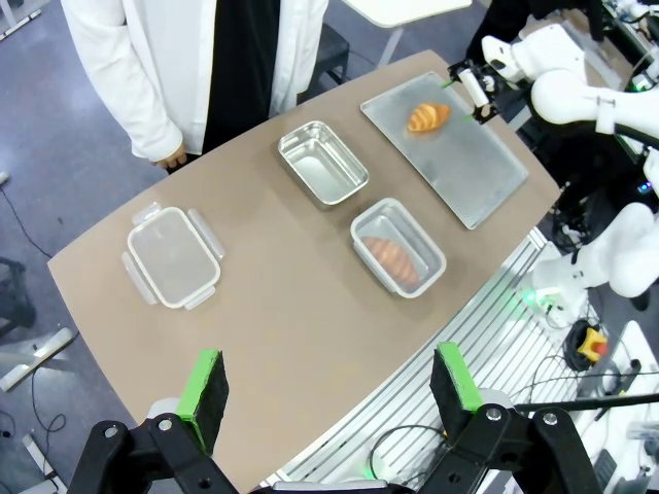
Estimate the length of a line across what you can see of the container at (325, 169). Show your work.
True size ≈ 18.3 cm
Edges: (295, 131), (348, 196)
Apparent size = √((348 − 295)² + (196 − 131)²) = 84 px
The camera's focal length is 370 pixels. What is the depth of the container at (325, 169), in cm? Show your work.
Distance from the camera = focal length × true size ÷ apparent size = 370 × 18.3 ÷ 84 = 80.6 cm
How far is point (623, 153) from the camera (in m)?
1.55
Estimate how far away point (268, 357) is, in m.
0.66
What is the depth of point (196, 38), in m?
0.52
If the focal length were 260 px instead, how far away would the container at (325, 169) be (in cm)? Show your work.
Distance from the camera = focal length × true size ÷ apparent size = 260 × 18.3 ÷ 84 = 56.6 cm
